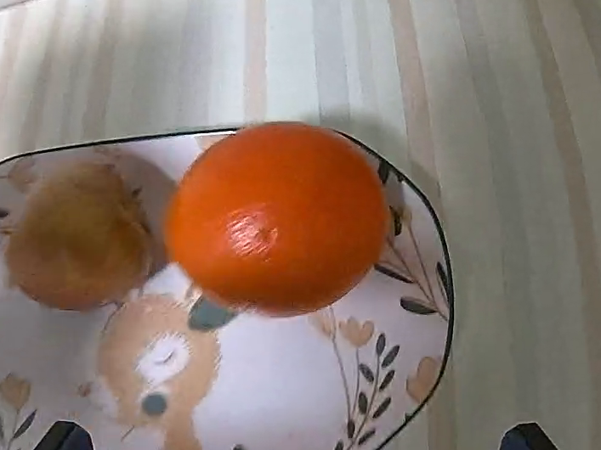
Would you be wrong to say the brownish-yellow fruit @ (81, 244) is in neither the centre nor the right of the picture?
no

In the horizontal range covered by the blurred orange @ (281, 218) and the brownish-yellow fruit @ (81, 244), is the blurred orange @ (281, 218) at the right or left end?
right

